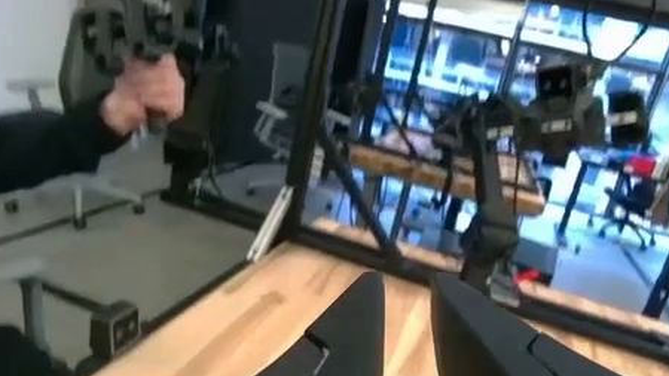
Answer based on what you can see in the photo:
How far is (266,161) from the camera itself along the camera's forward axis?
381.5 cm

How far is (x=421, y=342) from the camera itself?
68.3 cm

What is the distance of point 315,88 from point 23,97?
9.040ft

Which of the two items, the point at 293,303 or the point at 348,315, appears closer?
the point at 348,315

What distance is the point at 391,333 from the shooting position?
2.267ft

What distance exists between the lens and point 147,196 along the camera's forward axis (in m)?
3.240

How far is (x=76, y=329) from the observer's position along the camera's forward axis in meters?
1.872

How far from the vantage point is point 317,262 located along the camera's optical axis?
875mm

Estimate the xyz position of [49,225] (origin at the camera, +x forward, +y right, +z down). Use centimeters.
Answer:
(263.5, -148.1, 19.8)

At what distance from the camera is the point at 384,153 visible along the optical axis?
77.50 inches

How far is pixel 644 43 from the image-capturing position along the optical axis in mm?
4209

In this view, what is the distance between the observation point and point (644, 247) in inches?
153.82

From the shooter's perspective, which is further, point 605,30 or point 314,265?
point 605,30

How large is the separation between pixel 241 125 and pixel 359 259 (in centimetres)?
306.9

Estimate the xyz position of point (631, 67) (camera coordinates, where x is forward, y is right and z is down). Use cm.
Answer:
(427.8, 271.6, -110.5)

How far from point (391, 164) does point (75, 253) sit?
1.596m

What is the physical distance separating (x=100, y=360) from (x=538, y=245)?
2379mm

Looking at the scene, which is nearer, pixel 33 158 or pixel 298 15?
pixel 33 158

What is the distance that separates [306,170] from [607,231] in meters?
3.889

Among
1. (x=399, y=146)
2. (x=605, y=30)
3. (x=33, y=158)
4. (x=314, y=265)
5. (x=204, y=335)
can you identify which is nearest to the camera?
(x=204, y=335)

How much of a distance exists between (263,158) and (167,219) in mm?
1042

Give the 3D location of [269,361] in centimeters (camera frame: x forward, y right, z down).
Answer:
(58.2, -7.7, 21.0)

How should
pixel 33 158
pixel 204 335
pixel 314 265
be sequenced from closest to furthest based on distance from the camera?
pixel 204 335, pixel 33 158, pixel 314 265
